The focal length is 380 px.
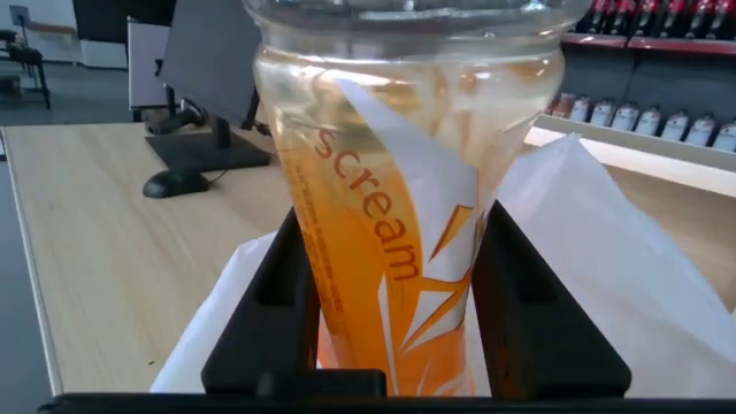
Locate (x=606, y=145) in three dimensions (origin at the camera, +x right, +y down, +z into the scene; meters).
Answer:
(0.254, -0.069, 0.392)

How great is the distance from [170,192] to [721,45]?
1.782 metres

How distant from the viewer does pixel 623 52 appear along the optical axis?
5.220 ft

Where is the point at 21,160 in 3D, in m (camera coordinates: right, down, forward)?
(-0.558, -0.082, 0.605)

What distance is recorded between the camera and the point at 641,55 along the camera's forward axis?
1.550m

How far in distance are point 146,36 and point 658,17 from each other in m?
1.848

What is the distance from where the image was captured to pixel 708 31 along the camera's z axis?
1.379 m

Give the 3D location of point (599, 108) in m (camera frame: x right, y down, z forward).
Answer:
(0.969, -0.422, 1.538)

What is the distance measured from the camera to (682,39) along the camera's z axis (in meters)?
1.391

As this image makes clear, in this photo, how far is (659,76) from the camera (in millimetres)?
1526

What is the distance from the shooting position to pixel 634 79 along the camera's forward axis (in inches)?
62.41

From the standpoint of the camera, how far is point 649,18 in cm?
145.6

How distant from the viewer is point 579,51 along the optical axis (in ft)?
5.600

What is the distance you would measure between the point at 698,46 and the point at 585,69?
0.421 meters

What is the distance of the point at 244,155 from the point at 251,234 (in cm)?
25.1

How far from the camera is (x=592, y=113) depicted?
1.569 m
